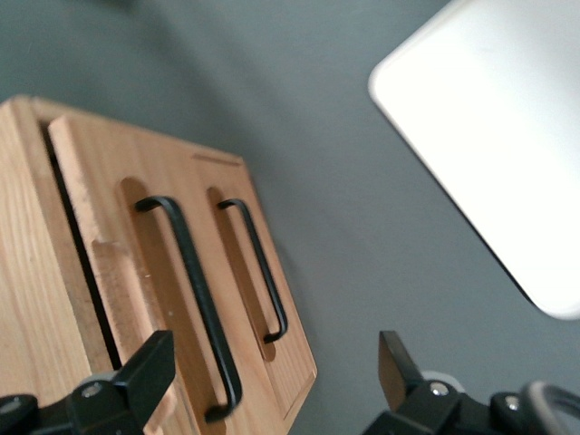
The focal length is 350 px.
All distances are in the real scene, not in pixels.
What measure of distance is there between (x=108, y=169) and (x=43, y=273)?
3.26 inches

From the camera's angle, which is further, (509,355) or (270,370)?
(509,355)

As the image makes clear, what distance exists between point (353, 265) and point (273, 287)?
132 millimetres

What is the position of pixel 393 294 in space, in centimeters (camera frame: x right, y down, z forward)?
(13.5, 10.3, 47.4)

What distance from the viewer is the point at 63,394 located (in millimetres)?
213

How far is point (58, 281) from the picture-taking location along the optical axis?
8.34 inches

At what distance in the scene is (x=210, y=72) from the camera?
54.3cm

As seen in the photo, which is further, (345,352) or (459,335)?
(345,352)

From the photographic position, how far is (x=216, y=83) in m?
0.541

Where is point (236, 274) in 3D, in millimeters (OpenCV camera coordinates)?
(-63, 62, 386)

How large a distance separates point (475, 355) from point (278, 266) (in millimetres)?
286

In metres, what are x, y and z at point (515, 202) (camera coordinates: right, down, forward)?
(0.270, -0.019, 0.422)

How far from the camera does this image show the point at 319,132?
49.5 cm

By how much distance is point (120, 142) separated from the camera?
0.914ft

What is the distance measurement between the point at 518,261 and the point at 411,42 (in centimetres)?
30.8

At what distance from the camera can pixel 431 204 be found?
1.487 feet

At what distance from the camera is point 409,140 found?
458 millimetres

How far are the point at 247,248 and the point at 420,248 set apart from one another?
0.739 feet

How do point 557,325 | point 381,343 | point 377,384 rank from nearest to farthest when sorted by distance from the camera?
1. point 381,343
2. point 557,325
3. point 377,384

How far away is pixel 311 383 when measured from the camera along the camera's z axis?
0.481 m

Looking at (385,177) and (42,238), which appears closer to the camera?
(42,238)

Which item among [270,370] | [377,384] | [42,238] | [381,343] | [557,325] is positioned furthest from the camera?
[377,384]

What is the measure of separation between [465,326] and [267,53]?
0.467 metres
